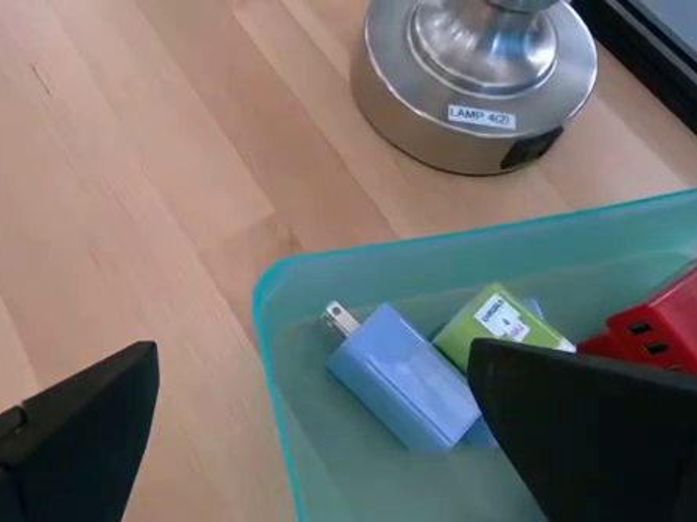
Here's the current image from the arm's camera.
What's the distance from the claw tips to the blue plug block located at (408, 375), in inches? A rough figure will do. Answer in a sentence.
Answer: Measured at the fingertips, my distance to the blue plug block located at (408, 375) is 4 inches.
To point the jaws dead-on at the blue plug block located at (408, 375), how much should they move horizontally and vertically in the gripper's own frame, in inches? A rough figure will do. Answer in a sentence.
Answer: To center the blue plug block located at (408, 375) on the tool axis, the gripper moves 2 inches to the right and 2 inches down.
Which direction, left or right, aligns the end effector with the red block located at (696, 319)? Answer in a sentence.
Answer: In this image, the red block located at (696, 319) sits on the gripper's right.
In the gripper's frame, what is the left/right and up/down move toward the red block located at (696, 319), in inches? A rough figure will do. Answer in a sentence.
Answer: The sideways and vertical offset from the gripper's axis to the red block located at (696, 319) is 6 inches to the right and 1 inch down.
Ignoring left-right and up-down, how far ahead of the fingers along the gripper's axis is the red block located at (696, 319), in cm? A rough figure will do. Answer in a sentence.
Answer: Depth-wise, along the approach, the red block located at (696, 319) lies in front of the fingers by 8 centimetres.
